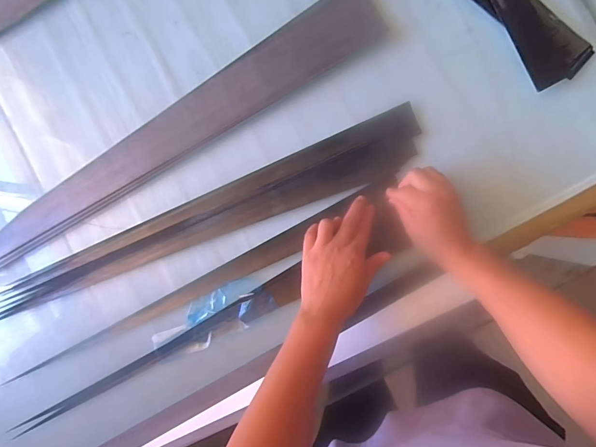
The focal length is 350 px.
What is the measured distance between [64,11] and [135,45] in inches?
5.66

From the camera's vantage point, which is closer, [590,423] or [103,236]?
[590,423]

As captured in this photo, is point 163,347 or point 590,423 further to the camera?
point 163,347

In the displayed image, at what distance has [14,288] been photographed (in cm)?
60.6

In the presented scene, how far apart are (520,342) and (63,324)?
2.143ft

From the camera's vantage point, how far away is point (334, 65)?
51.1 centimetres

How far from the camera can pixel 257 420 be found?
1.140ft

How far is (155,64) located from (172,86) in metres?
0.05

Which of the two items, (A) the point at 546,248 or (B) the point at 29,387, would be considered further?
(A) the point at 546,248

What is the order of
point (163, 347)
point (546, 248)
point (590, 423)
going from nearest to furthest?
point (590, 423), point (163, 347), point (546, 248)

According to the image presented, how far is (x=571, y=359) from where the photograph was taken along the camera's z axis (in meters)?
0.30

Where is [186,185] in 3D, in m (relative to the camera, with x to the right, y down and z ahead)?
(-0.170, -0.059, 0.546)

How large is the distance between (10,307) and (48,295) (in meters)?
0.07

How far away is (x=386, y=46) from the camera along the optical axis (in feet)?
1.63

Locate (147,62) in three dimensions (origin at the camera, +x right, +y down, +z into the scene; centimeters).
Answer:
(-23.8, -25.7, 56.8)

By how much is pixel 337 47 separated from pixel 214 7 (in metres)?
0.21

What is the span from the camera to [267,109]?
0.53m

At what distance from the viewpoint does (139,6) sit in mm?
572

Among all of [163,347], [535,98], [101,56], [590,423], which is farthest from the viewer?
[101,56]

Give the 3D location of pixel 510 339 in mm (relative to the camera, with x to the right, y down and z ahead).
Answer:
(222, 121, 351)

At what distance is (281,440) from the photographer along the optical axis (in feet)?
1.12

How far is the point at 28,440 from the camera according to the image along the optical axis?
617mm

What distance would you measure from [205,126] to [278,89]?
124 millimetres
